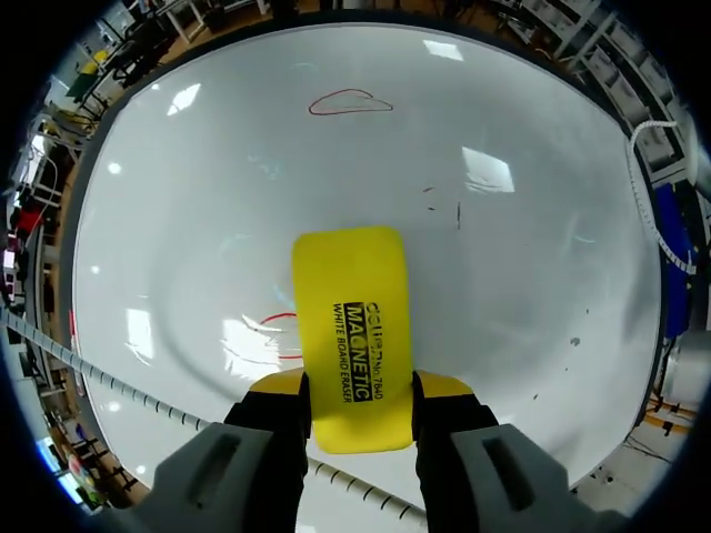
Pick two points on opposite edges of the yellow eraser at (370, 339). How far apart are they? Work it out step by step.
Real size ≈ 4.5 cm
Opposite edges: (303, 345), (409, 336)
Size in pixels = √((409 − 303)² + (345 − 336)²) = 106 px
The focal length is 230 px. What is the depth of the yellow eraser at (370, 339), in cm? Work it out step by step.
Depth = focal length × real size / size in pixels = 230 × 4.5 / 106 = 9.8 cm
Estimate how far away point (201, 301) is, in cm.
12.4
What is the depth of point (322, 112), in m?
0.134
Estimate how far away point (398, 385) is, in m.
0.091
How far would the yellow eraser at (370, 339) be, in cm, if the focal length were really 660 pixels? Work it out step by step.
Depth = focal length × real size / size in pixels = 660 × 4.5 / 106 = 28.0 cm
